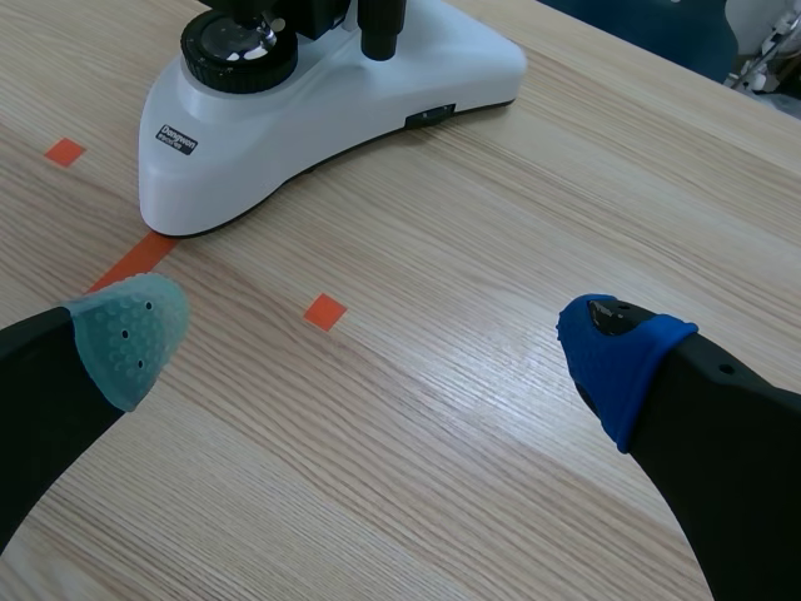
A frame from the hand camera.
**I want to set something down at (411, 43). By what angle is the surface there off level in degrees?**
19

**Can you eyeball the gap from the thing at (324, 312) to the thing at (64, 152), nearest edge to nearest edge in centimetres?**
19.5

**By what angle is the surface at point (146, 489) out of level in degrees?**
0

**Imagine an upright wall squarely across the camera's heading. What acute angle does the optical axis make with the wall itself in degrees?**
27

